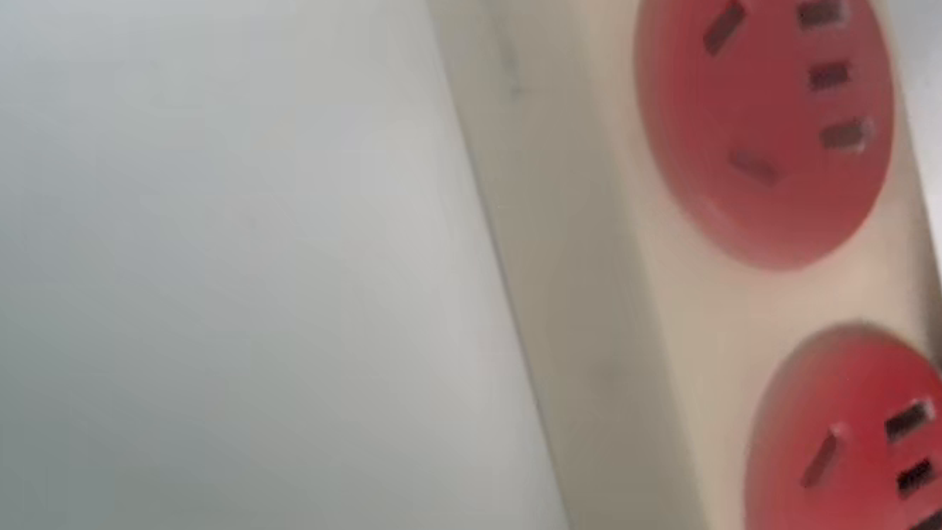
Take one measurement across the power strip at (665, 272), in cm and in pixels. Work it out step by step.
True span ≈ 5.2 cm
Edge pixels: (514, 312), (921, 205)
Span in pixels = √((921 - 514)² + (312 - 205)²) = 421 px
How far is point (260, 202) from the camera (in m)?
0.105
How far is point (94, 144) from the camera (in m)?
0.096
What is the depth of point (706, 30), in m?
0.100
